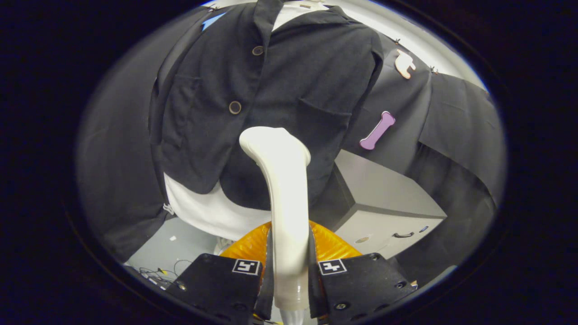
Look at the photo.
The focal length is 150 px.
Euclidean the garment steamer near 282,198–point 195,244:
43.1 inches
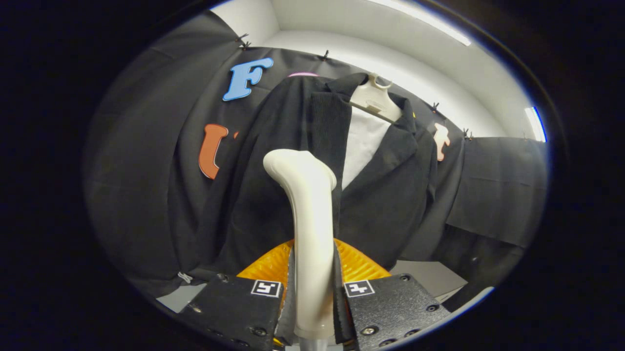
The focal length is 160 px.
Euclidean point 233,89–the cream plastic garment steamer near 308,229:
32.2 inches
